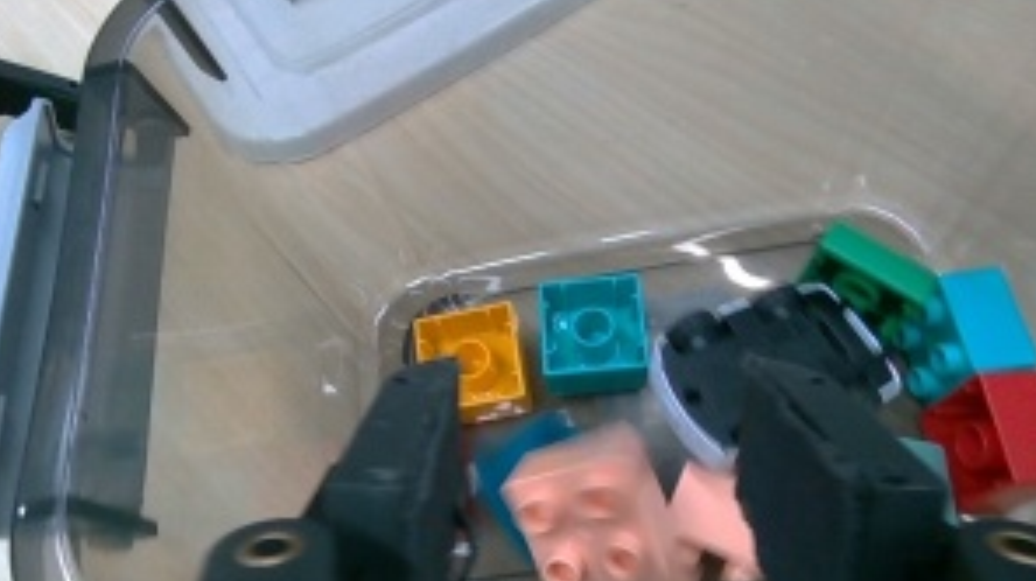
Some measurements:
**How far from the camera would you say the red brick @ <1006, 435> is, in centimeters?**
20.0 centimeters.

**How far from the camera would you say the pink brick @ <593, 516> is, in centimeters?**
19.7 centimeters.

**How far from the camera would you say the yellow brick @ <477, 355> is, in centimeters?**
24.2 centimeters.

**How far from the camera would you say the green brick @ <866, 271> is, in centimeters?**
21.0 centimeters.

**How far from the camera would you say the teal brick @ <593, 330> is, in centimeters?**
24.1 centimeters.

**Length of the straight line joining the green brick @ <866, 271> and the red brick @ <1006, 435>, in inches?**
2.2 inches.

